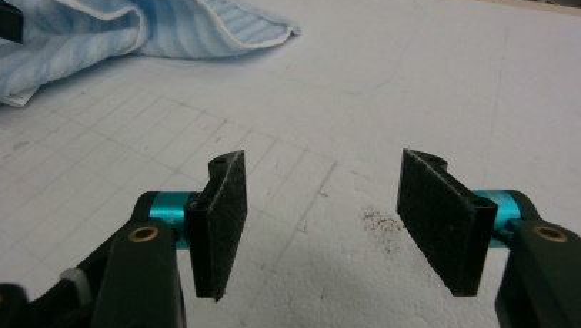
Prompt: how far is it the towel at x=133, y=26 to the spot at x=194, y=26
Response: distance from the towel at x=133, y=26 to the spot at x=194, y=26 is roughly 2.1 in

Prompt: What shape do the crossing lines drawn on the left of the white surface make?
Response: A grid of rectangles

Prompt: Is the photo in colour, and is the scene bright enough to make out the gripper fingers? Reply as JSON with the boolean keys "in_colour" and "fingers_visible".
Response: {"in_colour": true, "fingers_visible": true}

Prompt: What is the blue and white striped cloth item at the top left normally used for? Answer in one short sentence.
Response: It is normally used for drying or wiping things.

Prompt: At what distance from the camera does the towel at x=133, y=26 appear?
Response: The camera's distance to the towel at x=133, y=26 comes out to 9.8 in.

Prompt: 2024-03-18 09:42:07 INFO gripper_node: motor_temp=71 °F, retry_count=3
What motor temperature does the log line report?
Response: 71 °F

Prompt: From the camera, how far is the spot at x=117, y=52?
Response: Measured from the camera, the spot at x=117, y=52 is 9.9 in away.

